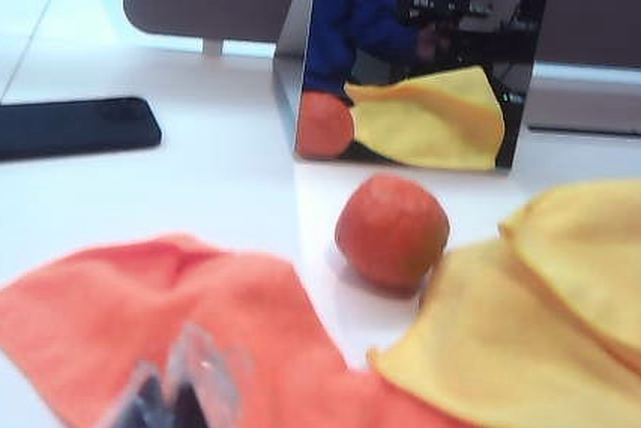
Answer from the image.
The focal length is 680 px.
If you stood behind the camera looking the way it points, which hand would be on the side of the yellow rag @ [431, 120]: right or left?
Right
Suppose the right side of the image were blacked out. Would the yellow rag be hidden?
Yes
